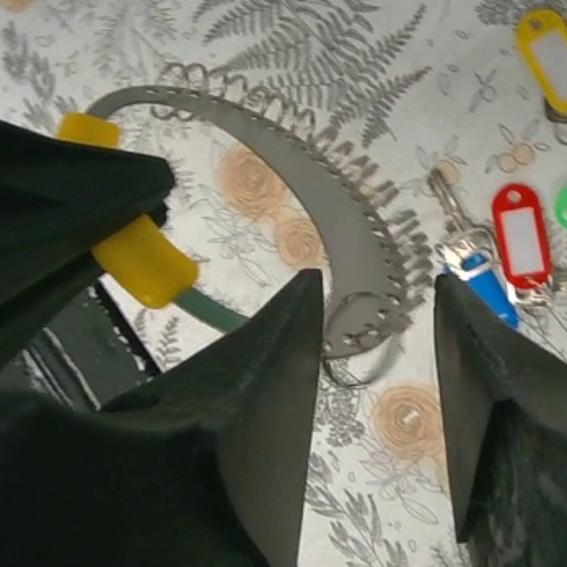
Prompt: Working up from the photo's lower edge, would the yellow-tagged key seen at 558,62 be met sooner than the red-tagged key seen at 517,212?
Response: no

Prompt: In standard image pixel coordinates, would the check x(the yellow-tagged key seen at 558,62) < x(the blue-tagged key seen at 466,253) pass?
Response: no

Prompt: To give the yellow-tagged key seen at 558,62 more sideways clearance from the blue-tagged key seen at 466,253, which way should the yellow-tagged key seen at 558,62 be slid in the image, right or left?
Response: right

